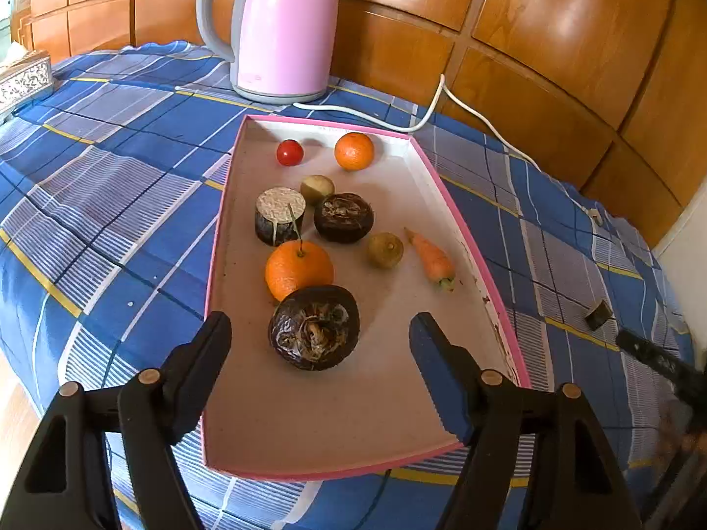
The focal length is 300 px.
### The dark rough fruit at pixel (315, 327): how wide (inches)? Roughly is fine. Digits only.
2

### Is it the dark rough fruit at pixel (315, 327) or the pink kettle that's closer to the camera?
dark rough fruit

### Which one is deeper in the image, the pink-rimmed tray or the blue checked cloth?
blue checked cloth

